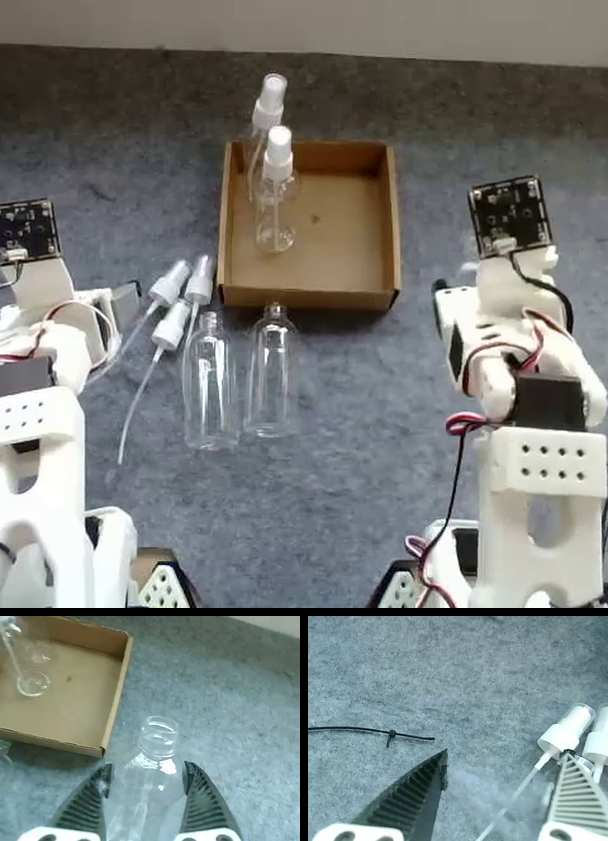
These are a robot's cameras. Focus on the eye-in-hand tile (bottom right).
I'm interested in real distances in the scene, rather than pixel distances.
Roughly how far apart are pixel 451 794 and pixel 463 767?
0.021 metres

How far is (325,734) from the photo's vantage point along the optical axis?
199 millimetres

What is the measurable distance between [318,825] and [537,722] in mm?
181

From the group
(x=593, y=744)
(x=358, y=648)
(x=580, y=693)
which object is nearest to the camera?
(x=593, y=744)

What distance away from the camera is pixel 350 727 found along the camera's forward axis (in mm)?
197

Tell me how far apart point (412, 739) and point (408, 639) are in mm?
93

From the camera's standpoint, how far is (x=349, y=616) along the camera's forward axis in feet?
0.754

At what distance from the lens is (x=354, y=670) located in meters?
0.214

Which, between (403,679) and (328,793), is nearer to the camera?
(328,793)

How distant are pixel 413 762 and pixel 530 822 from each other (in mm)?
94

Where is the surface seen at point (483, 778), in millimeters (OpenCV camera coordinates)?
(19, 37, 182)

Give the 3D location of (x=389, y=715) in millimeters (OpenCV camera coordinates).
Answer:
(-56, -11, 200)

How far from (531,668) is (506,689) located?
1.13 inches

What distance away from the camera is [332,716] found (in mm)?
203

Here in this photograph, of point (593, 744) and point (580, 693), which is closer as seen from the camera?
point (593, 744)

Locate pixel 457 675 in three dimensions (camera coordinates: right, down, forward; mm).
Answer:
(0, -45, 206)

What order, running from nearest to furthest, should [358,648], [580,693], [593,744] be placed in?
[593,744] < [580,693] < [358,648]

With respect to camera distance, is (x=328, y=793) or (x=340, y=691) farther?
(x=340, y=691)

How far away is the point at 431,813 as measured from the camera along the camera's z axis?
0.111 metres

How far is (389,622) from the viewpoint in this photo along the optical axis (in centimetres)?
22.5

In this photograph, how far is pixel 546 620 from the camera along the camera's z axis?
0.708ft

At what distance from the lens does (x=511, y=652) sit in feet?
0.687
